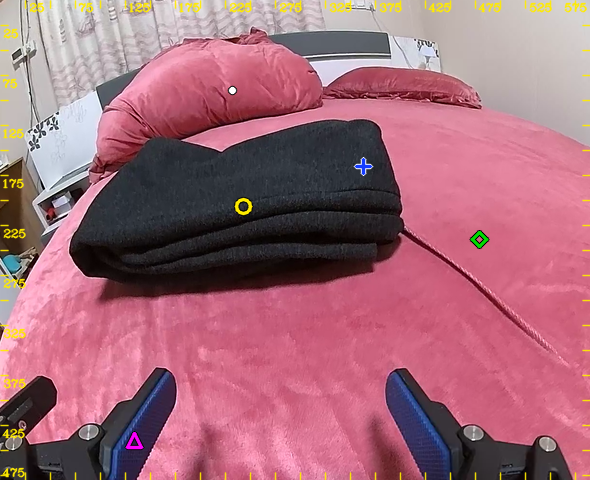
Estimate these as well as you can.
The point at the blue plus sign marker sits 9.2 inches from the camera.
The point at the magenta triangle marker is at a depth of 2.5 inches.
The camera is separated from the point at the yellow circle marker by 8.4 inches.
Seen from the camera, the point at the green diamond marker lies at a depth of 9.5 inches.
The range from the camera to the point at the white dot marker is 34.1 inches.
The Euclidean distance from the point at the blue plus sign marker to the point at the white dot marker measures 31.6 inches.
